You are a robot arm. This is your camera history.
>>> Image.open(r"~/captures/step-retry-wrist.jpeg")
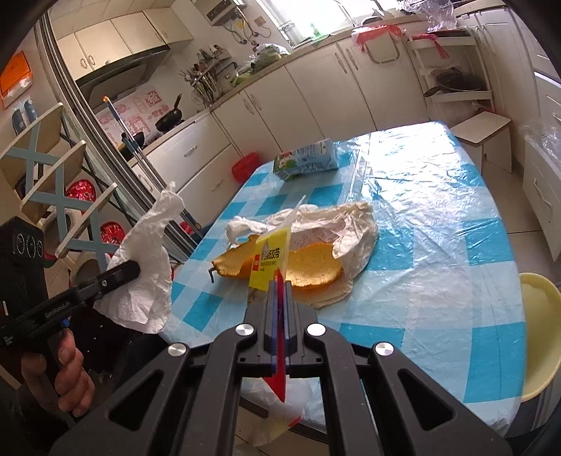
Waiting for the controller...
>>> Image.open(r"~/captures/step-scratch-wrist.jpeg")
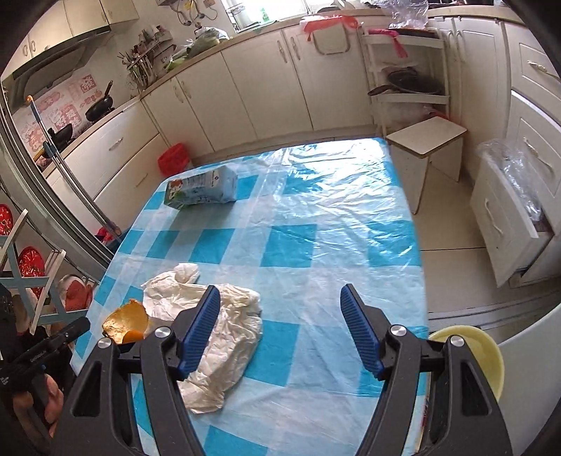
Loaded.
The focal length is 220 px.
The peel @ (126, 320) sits 21 cm from the camera.
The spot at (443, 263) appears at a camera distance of 54 cm.
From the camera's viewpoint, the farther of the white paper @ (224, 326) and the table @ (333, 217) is the table.
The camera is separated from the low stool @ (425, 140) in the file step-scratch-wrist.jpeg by 55 cm.
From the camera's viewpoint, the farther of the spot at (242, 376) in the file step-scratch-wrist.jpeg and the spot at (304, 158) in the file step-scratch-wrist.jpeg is the spot at (304, 158) in the file step-scratch-wrist.jpeg.
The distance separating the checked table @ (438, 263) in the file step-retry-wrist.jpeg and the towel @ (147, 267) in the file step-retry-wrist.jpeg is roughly 27 cm.
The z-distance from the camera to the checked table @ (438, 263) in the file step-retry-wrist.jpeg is 15 cm.
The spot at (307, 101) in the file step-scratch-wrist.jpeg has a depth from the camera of 104 cm.
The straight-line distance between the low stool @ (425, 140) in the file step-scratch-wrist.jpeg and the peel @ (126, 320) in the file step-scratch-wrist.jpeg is 88 cm.
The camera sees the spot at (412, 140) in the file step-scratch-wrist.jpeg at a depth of 56 cm.
